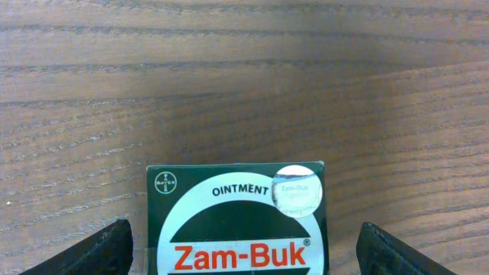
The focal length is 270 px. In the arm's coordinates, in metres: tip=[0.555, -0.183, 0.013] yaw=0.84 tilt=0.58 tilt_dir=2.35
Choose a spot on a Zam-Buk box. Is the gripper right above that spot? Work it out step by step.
Zam-Buk box: at (238, 245)
Where the gripper would land: (243, 243)
Offset right in the image ≈ -0.002 m
Offset up in the image ≈ 0.001 m
Image right, in the arm's axes = (cos(yaw), sin(yaw)) = (cos(0.84), sin(0.84)) = (0.667, 0.745)
Image up, in the arm's axes = (-sin(yaw), cos(yaw)) = (-0.745, 0.667)
Move = offset right × image right + offset up × image up = -0.002 × (0.667, 0.745) + 0.001 × (-0.745, 0.667) = (-0.002, -0.001) m
Target = tip + move = (0.555, -0.183) + (-0.002, -0.001) = (0.553, -0.184) m
Distance to move = √((-0.002)² + (-0.001)²) = 0.002 m
Lined up (within 0.02 m)? 0.002 < 0.02, so yes
